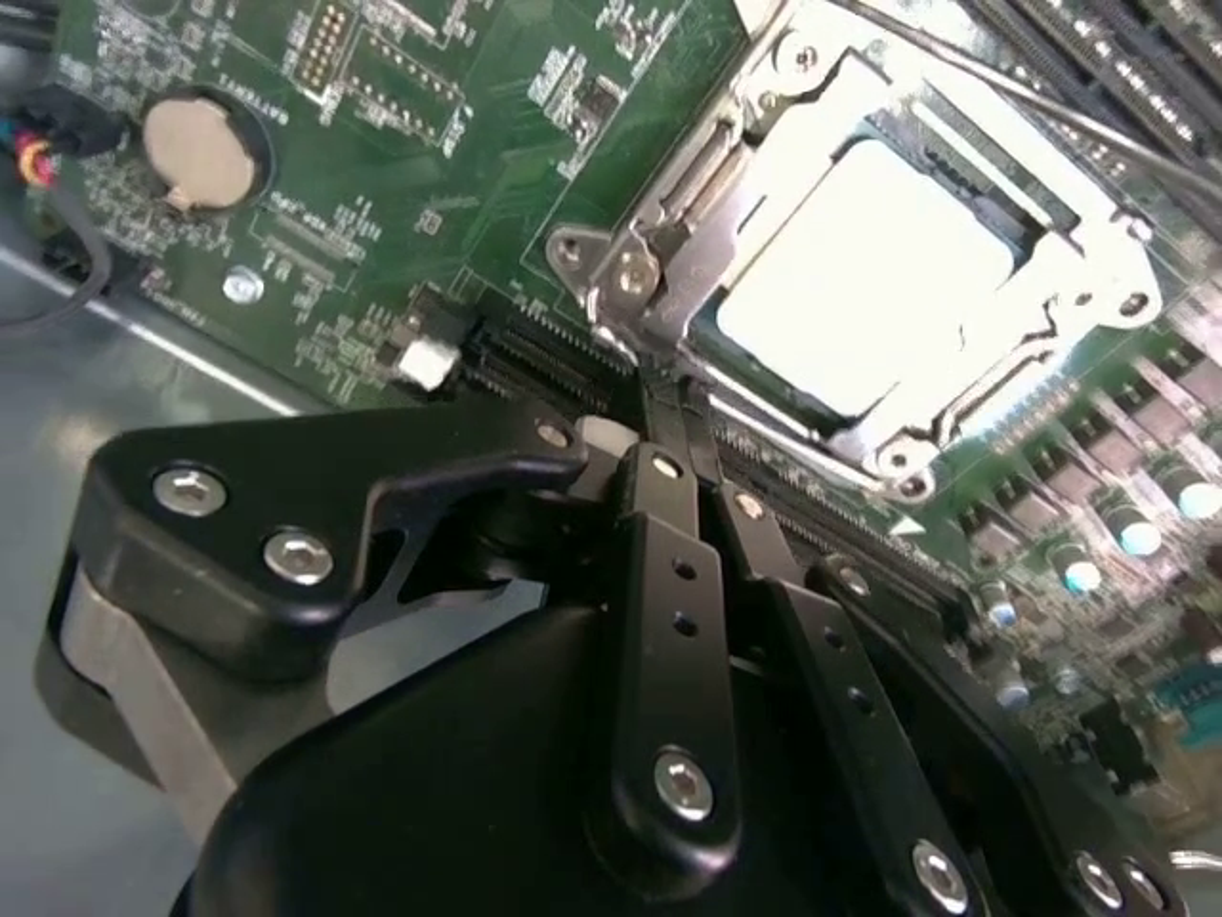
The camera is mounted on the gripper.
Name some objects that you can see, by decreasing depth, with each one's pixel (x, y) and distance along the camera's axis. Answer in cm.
1. cylindrical capacitor: [1066, 679]; 20.4 cm
2. cylindrical capacitor: [1005, 679]; 20.2 cm
3. cylindrical capacitor: [1205, 633]; 18.4 cm
4. cylindrical capacitor: [995, 600]; 18.3 cm
5. cylindrical capacitor: [1074, 566]; 17.3 cm
6. cylindrical capacitor: [1135, 533]; 16.6 cm
7. cylindrical capacitor: [1196, 497]; 15.9 cm
8. black memory slot: [491, 373]; 15.8 cm
9. green motherboard: [413, 149]; 13.9 cm
10. black cable: [62, 201]; 13.2 cm
11. black memory slot: [1024, 52]; 12.1 cm

